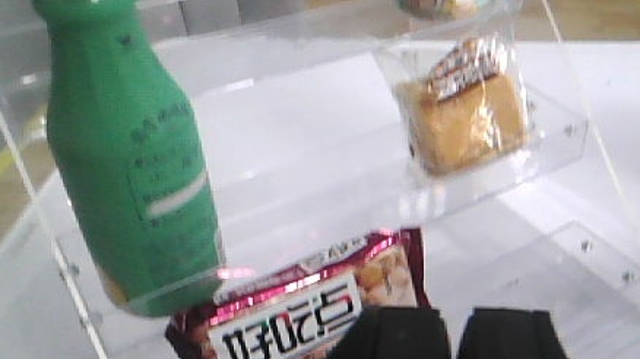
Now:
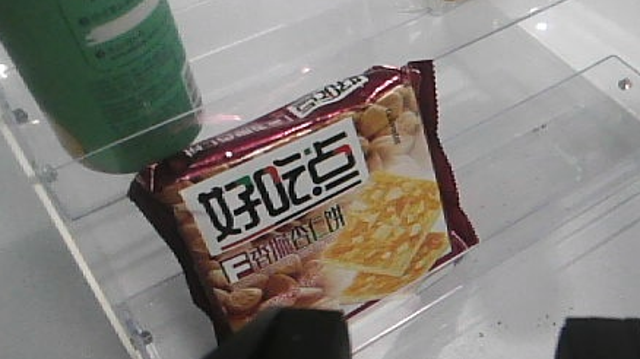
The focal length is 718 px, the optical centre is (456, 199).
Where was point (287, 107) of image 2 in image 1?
[298, 263]
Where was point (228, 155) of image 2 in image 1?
[250, 303]
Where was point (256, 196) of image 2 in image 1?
[270, 337]
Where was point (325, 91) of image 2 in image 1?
[330, 250]
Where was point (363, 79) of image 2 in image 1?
[362, 242]
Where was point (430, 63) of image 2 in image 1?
[418, 230]
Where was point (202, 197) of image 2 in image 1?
[225, 337]
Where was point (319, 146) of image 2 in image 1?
[324, 296]
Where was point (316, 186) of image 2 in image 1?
[320, 329]
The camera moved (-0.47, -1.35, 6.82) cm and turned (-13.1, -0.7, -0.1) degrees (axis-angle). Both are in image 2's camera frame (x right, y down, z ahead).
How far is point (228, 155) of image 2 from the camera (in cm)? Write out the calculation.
In image 1: (250, 303)
Lens distortion: small
Without the rotation = (250, 303) rotated by (13.1, 0.7, 0.1) degrees = (261, 138)
Parallax in x = 261 - 228 = 33 px
Pixels from centre = 261 - 456 = -195 px
Depth = (focal length * move right - pixels from centre * move ahead) / parallax = (718 * (-0.47) - (-195) * 6.82) / 33 = (-337.46 - (-1329.9)) / 33 = 992.44 / 33 = 30.1 cm
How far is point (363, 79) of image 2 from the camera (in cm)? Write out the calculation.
In image 1: (362, 242)
Lens distortion: small
Without the rotation = (362, 242) rotated by (13.1, 0.7, 0.1) degrees = (370, 77)
Parallax in x = 370 - 363 = 7 px, too small to triangulate
Depth ≈ 33.5 cm
